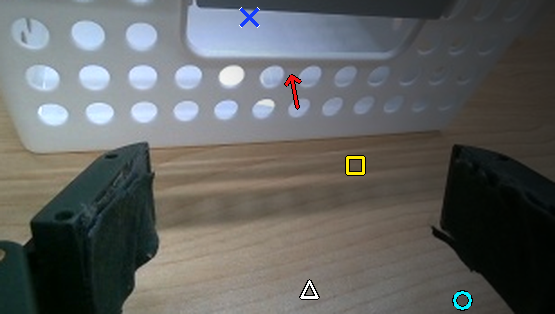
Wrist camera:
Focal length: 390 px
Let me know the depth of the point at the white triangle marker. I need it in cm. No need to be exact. 13
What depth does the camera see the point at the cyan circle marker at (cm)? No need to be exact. 14
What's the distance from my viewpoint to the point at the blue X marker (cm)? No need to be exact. 25
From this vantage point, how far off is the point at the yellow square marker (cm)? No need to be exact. 17
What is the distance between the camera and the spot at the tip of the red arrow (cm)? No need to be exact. 15
